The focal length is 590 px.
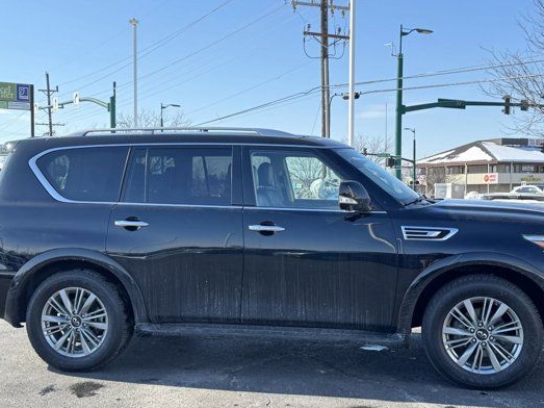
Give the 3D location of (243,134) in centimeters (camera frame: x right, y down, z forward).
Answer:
(-23, -57, 491)

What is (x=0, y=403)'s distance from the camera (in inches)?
167

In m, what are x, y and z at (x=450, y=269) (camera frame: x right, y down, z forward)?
(1.31, 0.47, 4.31)

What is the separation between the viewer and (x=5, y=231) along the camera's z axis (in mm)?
4909

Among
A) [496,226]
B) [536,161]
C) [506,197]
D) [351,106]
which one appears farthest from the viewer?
[536,161]

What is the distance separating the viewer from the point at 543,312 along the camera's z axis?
4.41 metres

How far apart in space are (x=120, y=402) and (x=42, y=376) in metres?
0.96

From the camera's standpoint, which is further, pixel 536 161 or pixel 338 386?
pixel 536 161

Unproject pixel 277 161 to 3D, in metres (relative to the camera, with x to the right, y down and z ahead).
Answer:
(0.04, -0.34, 4.83)

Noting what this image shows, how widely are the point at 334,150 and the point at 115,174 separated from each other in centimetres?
181

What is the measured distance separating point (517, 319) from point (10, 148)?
14.6ft

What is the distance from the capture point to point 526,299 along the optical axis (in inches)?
169

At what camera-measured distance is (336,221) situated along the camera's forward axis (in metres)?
4.49

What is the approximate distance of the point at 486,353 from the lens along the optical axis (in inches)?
173

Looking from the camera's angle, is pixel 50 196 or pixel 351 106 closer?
pixel 50 196

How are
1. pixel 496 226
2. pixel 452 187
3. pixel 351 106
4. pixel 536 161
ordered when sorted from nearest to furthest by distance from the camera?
pixel 496 226 < pixel 351 106 < pixel 452 187 < pixel 536 161

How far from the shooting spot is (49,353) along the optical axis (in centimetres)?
487

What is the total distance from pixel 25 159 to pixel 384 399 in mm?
3511

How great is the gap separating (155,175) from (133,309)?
1.10 m

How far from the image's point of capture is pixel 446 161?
77288 mm

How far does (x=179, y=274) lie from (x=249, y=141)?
120 cm

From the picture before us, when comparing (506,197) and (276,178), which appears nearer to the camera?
(276,178)

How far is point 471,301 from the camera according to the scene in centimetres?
434
